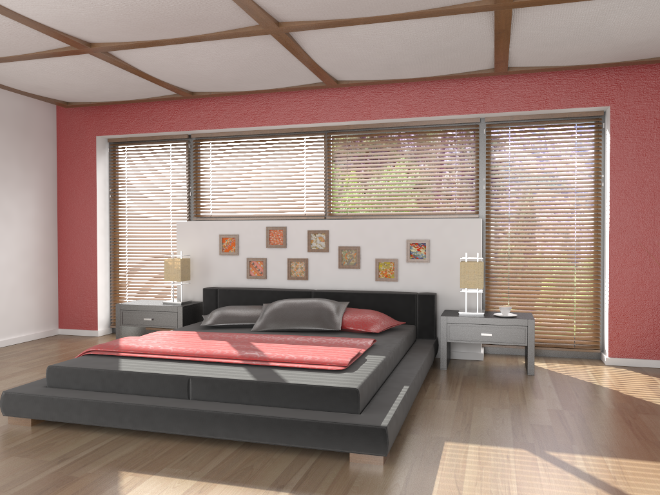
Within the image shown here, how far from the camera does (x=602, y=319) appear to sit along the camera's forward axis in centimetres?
486

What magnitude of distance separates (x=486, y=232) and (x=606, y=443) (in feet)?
8.04

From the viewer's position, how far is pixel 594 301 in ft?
15.9

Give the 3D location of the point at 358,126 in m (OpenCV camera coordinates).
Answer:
(0.27, -1.14, 5.36)

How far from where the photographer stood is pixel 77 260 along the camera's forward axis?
607 cm

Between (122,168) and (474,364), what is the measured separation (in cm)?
409

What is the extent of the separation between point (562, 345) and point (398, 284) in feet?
4.92

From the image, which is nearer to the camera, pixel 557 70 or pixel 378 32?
pixel 378 32

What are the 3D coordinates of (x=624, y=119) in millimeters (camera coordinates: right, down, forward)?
(2370, -1028, 4593)

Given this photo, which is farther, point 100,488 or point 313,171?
point 313,171

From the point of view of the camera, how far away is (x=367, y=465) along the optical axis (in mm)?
2622

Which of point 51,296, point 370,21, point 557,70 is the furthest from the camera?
point 51,296

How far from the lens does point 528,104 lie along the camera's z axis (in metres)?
4.79

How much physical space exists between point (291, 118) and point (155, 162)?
64.1 inches

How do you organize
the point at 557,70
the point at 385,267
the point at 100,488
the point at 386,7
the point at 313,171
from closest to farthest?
the point at 100,488, the point at 386,7, the point at 557,70, the point at 385,267, the point at 313,171

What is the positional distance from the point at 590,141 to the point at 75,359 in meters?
4.27

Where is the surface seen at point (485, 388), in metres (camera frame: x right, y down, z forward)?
(1.07, 0.97, 3.94)

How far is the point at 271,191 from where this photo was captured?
5624mm

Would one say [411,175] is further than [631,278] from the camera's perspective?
Yes

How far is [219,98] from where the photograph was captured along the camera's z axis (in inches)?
220

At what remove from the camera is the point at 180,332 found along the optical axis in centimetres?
422

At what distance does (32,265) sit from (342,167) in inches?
130

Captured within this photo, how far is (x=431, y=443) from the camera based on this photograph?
290cm
